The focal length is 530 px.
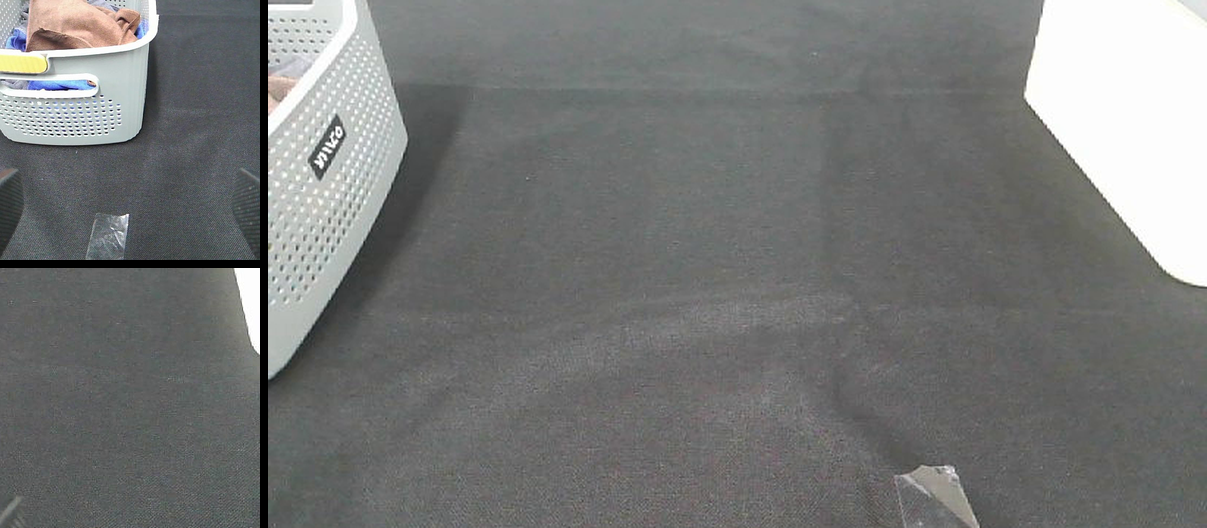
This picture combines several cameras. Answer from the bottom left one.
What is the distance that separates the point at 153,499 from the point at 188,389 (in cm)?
11.8

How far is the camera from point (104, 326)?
53.0 centimetres

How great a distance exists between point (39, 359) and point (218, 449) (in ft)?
0.61

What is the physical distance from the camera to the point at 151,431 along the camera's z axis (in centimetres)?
45.0

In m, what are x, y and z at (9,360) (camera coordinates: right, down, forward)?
(-0.112, -0.035, 0.497)

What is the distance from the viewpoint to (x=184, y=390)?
480 millimetres

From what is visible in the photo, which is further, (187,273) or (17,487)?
(187,273)

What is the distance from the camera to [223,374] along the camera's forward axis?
494 mm

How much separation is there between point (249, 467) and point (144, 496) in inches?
3.56

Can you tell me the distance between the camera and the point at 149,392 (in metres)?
0.48

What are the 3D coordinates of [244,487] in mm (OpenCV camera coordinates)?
(91, 71, 418)

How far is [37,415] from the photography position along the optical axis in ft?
1.50

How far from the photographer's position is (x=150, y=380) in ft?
1.60

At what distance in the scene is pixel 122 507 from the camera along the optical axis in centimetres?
40.5

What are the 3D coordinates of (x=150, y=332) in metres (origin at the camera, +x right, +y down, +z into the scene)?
(0.021, -0.065, 0.526)

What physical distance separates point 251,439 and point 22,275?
1.000ft

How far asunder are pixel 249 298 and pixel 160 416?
0.15 metres

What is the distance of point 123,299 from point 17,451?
0.21 m

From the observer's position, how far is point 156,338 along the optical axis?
1.710 ft
